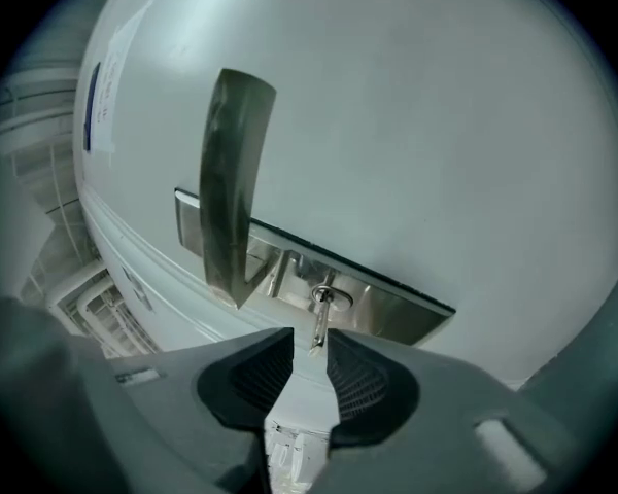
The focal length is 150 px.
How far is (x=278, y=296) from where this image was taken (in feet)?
0.51

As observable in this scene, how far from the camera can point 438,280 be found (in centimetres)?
11.4

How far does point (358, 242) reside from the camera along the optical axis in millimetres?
118

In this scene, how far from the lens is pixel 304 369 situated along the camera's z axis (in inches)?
8.54

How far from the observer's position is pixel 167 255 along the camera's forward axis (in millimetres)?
205

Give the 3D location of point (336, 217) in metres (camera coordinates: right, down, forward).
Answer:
(0.020, -0.022, 0.114)

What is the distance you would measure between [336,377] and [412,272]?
10.2cm

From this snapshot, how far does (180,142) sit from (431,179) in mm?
220

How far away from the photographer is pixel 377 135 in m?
0.08

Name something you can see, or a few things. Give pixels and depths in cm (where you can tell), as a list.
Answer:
- key (321, 318)
- brushed-metal lock plate (391, 308): 12.9 cm

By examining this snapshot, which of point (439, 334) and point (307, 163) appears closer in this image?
point (307, 163)

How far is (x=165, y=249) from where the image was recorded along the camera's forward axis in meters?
0.20

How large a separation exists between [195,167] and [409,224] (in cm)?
19.4

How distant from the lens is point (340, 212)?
0.11 m

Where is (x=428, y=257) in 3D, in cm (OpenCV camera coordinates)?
(9.7, 0.9, 10.8)

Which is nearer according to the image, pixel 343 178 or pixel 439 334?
pixel 343 178

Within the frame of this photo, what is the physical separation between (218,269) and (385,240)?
11.6 cm

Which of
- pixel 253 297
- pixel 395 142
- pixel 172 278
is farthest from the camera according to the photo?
pixel 172 278
